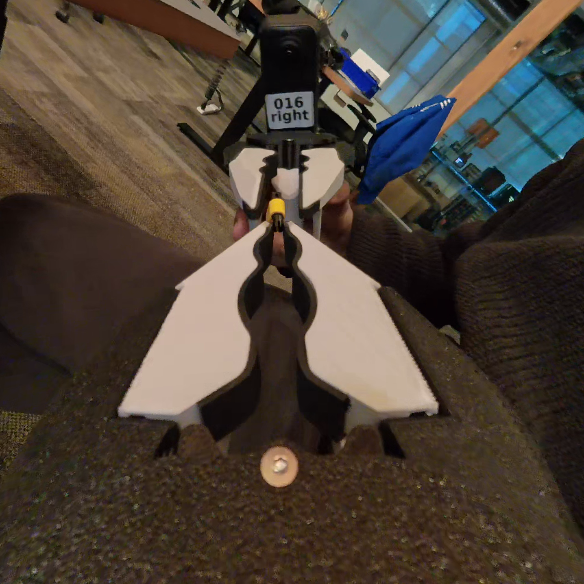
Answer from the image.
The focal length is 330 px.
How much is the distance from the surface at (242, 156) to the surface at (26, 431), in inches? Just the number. 27.7
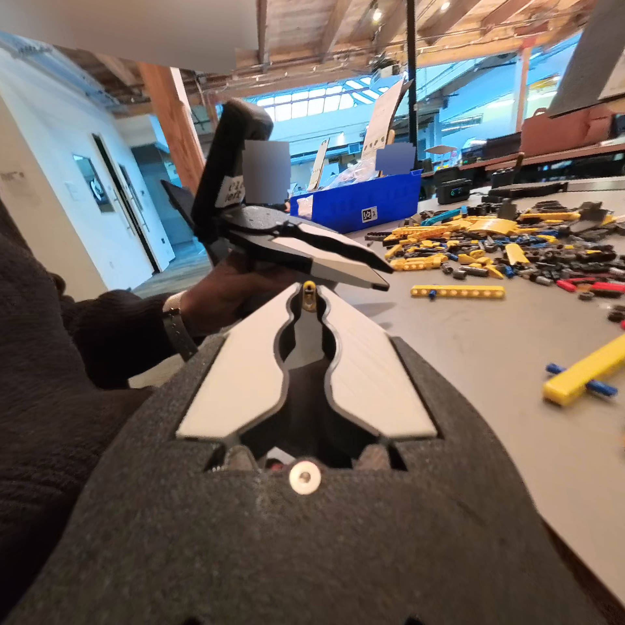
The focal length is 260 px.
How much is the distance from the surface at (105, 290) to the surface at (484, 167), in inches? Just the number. 180.1
